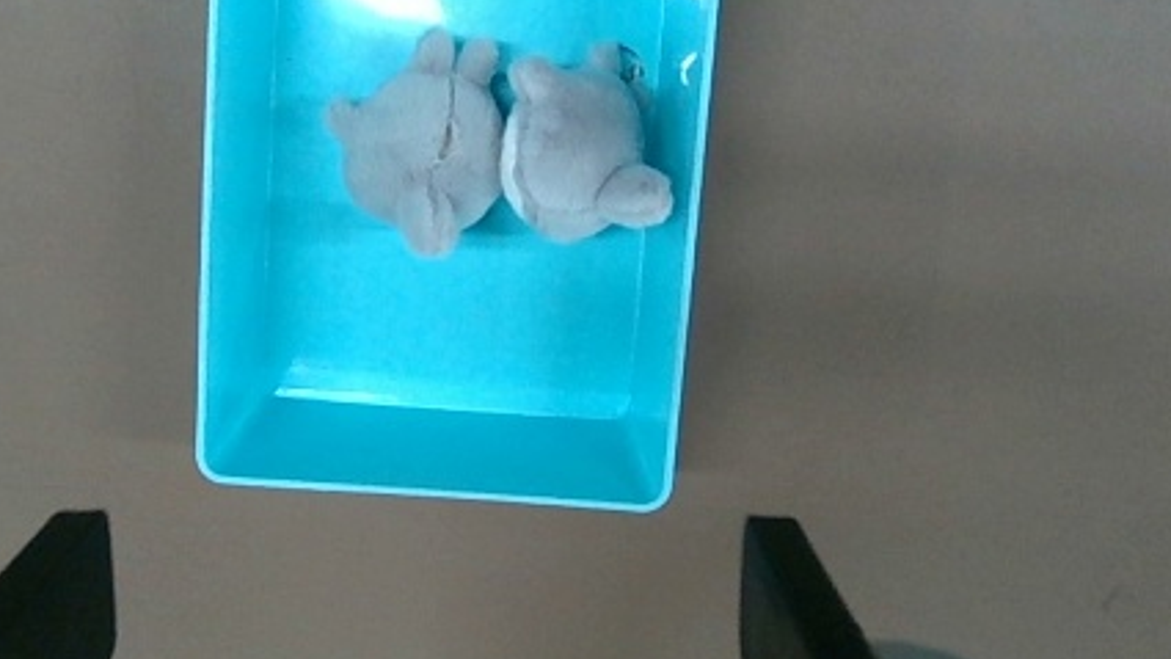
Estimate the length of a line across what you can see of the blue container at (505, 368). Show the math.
Real span: about 24.6 cm
Opposite edges: (207, 156), (697, 187)
Span in the image = sqrt((697 - 207)^2 + (187 - 156)^2) = 491 px
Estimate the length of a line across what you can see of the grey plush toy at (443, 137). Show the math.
Real span: about 9.0 cm
Opposite edges: (355, 202), (494, 101)
Span in the image = sqrt((494 - 355)^2 + (202 - 101)^2) = 172 px
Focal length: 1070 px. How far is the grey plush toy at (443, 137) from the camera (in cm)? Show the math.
Distance from the camera = focal length * real span / span in the image = 1070 * 9.0 / 172 = 56.0 cm
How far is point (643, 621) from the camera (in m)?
0.656
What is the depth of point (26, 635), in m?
0.123
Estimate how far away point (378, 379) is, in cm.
63.8
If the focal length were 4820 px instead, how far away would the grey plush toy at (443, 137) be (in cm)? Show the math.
Distance from the camera = focal length * real span / span in the image = 4820 * 9.0 / 172 = 252.2 cm
